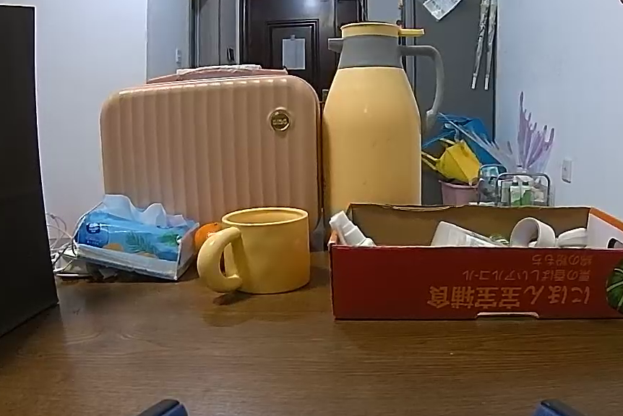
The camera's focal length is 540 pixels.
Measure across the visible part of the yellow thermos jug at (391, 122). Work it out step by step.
Actual span ≈ 15.1 cm
Endpoints: (323, 116), (431, 126)
Span in the image = √((431 - 323)² + (126 - 116)²) = 108 px
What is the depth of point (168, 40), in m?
2.896
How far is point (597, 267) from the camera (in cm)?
46.1
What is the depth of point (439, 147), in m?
3.029
